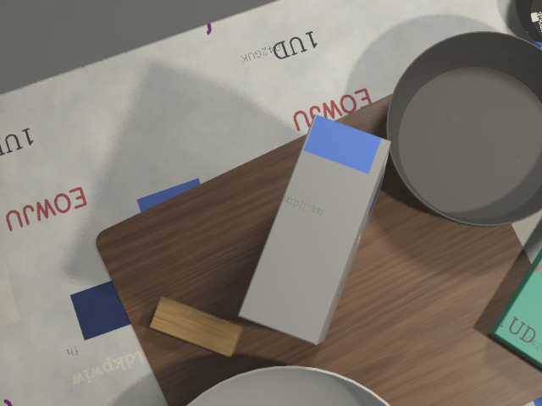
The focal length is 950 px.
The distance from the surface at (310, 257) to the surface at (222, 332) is 18cm.
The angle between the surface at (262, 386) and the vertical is 31 degrees.
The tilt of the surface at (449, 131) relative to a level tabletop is 0 degrees.
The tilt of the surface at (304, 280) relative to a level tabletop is 0 degrees.
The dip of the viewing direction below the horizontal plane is 81 degrees.
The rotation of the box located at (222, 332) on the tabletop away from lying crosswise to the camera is 21 degrees.
